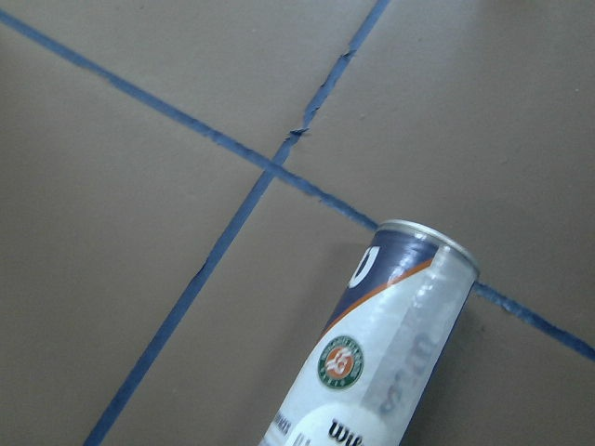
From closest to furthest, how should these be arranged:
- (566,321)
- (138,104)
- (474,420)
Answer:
(474,420) < (566,321) < (138,104)

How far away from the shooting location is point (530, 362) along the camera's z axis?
12.66 inches

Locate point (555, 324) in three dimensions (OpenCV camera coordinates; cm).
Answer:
(19.7, 7.6, 33.0)

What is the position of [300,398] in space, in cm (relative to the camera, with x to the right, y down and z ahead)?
(0.2, 10.2, 25.5)

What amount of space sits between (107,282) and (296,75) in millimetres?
233

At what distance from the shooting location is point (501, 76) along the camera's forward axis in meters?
0.391

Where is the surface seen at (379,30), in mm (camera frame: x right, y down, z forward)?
(76, -181, 400)

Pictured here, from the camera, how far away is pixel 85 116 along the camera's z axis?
365 millimetres

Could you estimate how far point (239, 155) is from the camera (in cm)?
36.0

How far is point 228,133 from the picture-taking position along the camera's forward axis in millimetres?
366

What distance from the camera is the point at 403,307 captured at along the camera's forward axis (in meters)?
0.256

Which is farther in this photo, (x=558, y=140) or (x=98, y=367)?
(x=558, y=140)

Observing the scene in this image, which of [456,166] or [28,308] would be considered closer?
[28,308]

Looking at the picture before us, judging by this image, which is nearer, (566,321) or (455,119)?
(566,321)

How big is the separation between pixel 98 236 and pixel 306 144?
18.2cm

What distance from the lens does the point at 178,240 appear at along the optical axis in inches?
13.34

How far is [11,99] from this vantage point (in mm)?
367

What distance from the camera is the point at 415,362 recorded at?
0.820ft

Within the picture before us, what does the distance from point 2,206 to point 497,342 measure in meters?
0.398

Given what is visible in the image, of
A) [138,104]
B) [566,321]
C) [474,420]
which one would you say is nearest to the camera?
[474,420]

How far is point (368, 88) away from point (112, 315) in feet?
0.922

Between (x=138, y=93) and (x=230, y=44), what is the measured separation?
0.092m

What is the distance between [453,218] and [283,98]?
0.177 metres
